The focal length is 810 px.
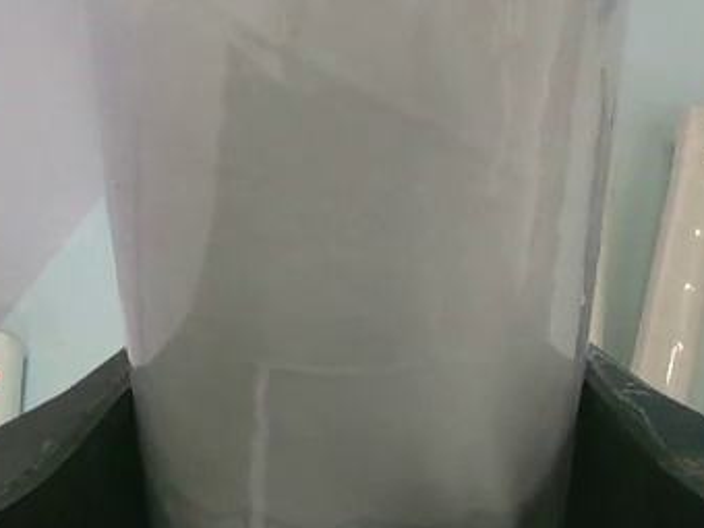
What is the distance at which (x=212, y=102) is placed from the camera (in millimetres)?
75

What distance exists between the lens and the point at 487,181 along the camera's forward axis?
79 millimetres

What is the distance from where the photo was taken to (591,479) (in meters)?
0.111

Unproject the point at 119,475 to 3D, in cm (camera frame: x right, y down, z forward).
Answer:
(-2.9, 2.6, 10.3)

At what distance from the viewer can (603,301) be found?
14.99 inches

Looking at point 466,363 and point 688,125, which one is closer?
point 466,363

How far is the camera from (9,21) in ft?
1.809

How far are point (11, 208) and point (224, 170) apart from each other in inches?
23.70

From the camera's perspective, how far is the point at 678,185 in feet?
1.211

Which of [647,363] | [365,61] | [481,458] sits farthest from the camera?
[647,363]

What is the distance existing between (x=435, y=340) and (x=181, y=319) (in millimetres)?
28

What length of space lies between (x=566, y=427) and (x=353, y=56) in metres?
0.063

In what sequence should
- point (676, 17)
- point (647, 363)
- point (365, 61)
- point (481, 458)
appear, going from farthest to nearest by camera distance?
1. point (676, 17)
2. point (647, 363)
3. point (481, 458)
4. point (365, 61)

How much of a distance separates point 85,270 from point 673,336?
452 mm

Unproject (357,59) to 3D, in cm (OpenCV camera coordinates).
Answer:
(0.0, -1.8, 7.0)

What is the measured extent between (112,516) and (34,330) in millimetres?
583

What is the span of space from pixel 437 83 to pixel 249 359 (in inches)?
1.38

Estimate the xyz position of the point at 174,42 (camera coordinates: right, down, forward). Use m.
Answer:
(-0.016, -0.020, 0.074)

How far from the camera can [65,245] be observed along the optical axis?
66.3cm

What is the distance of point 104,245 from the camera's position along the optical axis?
0.634 m

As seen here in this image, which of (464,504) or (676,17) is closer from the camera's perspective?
(464,504)

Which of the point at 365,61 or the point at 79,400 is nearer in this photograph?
the point at 365,61

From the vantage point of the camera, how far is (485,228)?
0.081 metres
